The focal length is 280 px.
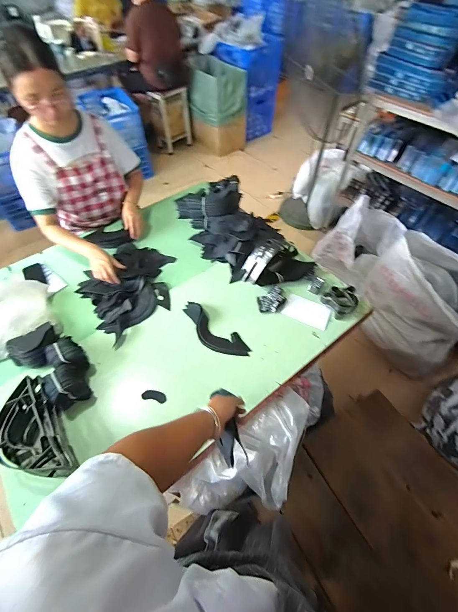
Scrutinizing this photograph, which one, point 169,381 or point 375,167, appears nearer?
point 169,381

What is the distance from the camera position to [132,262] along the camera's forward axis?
3.624 ft

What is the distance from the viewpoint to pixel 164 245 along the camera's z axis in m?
1.191

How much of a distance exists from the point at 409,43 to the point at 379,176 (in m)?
0.739

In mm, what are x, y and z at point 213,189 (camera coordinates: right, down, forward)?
(-69, -525, 1252)

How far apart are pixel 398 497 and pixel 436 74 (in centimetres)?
188.6

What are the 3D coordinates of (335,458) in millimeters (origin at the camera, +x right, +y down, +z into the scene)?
(541, 775, 1406)

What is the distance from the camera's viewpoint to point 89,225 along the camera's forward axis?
1.236 m

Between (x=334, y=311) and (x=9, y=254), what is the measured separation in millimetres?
2451

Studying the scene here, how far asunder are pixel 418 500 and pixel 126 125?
2.946 metres

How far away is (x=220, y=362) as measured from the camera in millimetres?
870

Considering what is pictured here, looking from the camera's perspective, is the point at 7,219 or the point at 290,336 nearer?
the point at 290,336

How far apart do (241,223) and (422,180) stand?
1027 mm

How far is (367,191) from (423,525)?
1.776m

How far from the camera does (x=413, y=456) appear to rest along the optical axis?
126.6 centimetres

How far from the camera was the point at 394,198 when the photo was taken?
67.43 inches

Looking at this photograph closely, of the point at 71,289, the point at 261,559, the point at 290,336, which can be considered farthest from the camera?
the point at 71,289

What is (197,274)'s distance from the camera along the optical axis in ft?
3.572

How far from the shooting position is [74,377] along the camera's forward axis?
77.0 cm

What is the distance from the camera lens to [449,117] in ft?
3.788

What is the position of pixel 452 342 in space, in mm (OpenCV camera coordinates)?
(1212, 196, 1497)

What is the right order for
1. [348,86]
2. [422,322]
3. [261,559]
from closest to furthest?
[261,559] < [422,322] < [348,86]

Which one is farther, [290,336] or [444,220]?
[444,220]
